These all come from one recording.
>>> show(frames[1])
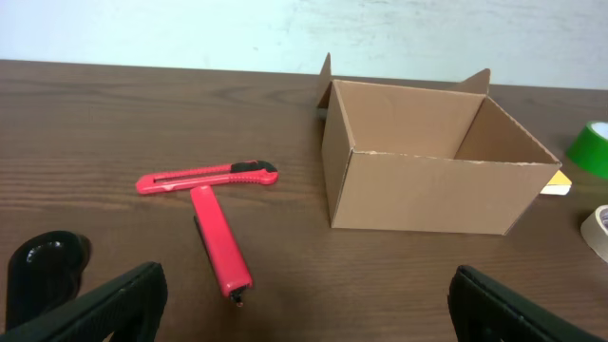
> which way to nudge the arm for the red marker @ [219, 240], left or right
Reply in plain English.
Measured against the claw, the red marker @ [219, 240] lies left.
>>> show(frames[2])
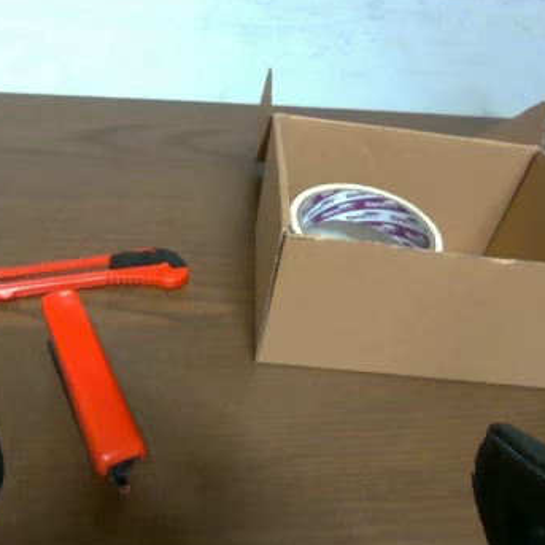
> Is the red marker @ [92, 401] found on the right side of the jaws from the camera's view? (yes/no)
No
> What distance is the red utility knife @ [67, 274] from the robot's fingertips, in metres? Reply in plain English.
Distance from the claw tips to the red utility knife @ [67, 274] is estimated at 0.271 metres.
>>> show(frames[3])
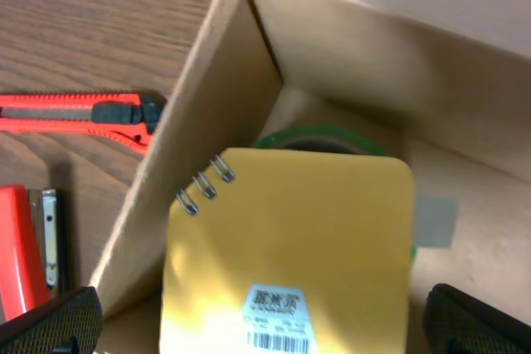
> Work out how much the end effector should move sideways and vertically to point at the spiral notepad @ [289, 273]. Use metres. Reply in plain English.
To aim the arm at the spiral notepad @ [289, 273], jog it 0.009 metres right and 0.001 metres up.
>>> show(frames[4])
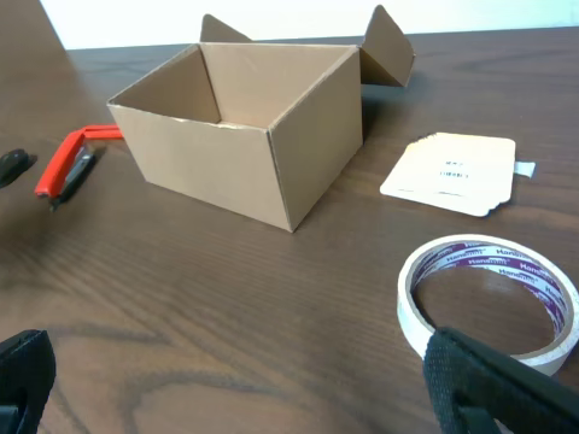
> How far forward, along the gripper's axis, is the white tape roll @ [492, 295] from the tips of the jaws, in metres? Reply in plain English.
Measured along the approach axis, the fingertips are short of the white tape roll @ [492, 295] by 0.129 metres.
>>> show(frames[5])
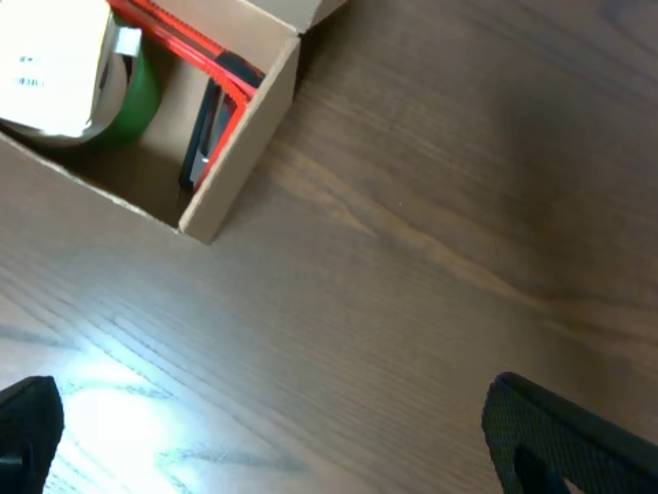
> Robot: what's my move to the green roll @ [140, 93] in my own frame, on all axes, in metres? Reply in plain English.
To bring the fingertips to the green roll @ [140, 93], the gripper must move 0.093 metres left, 0.038 metres up and 0.254 metres forward.
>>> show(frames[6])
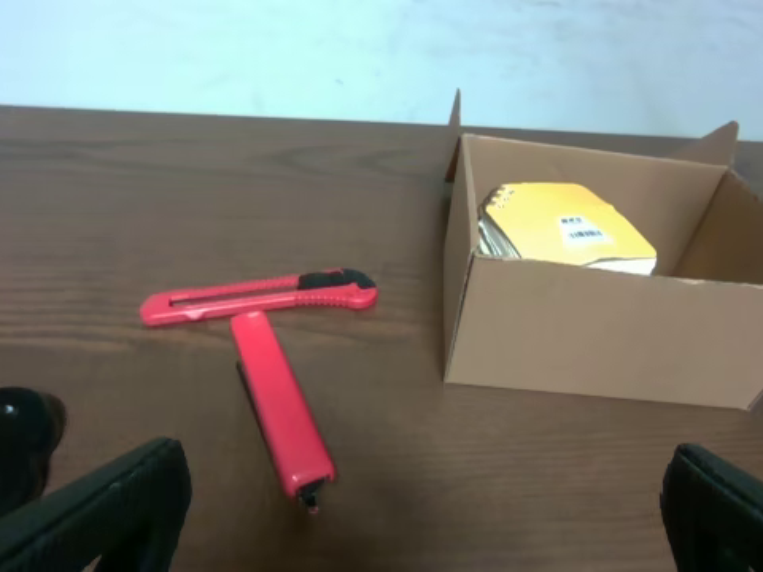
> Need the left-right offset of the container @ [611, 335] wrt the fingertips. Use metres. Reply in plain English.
The off-center distance of the container @ [611, 335] from the gripper centerline is 0.102 metres right.
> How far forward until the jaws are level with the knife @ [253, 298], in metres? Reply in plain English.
The approach-axis offset between the TCP and the knife @ [253, 298] is 0.229 metres.
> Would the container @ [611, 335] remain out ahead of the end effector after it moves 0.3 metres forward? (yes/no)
No
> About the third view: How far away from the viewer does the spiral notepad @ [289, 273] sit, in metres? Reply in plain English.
The distance from the camera to the spiral notepad @ [289, 273] is 0.109 metres.
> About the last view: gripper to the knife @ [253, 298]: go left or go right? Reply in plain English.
To center on the knife @ [253, 298], the arm must translate left.
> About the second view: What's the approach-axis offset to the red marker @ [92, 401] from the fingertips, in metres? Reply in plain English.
The forward distance from the fingertips along the gripper's axis to the red marker @ [92, 401] is 0.113 metres.
